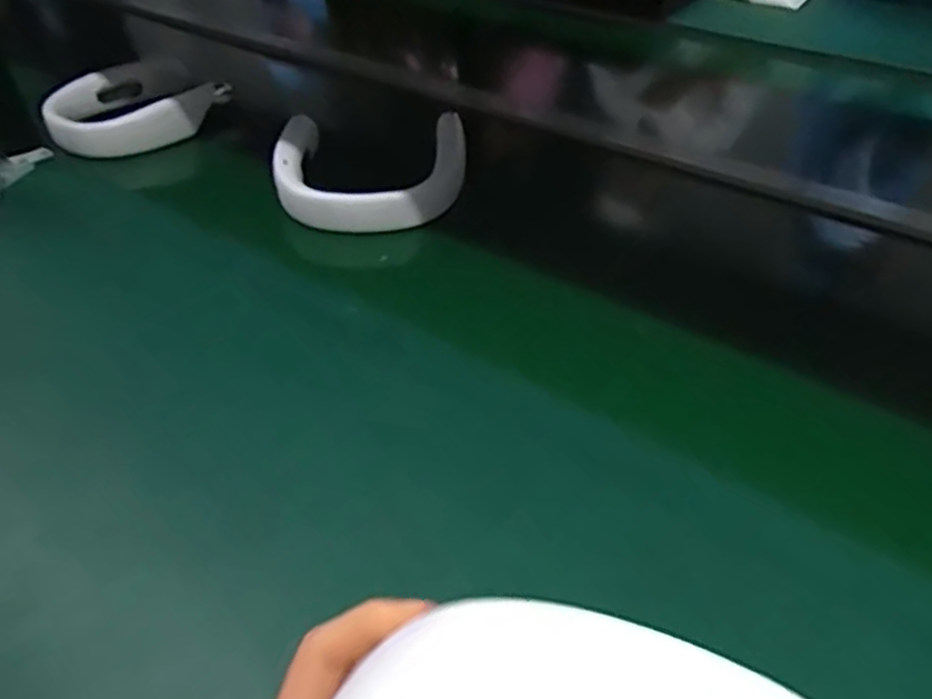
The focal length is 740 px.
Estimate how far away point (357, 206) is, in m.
0.772
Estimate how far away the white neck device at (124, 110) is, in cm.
92.1
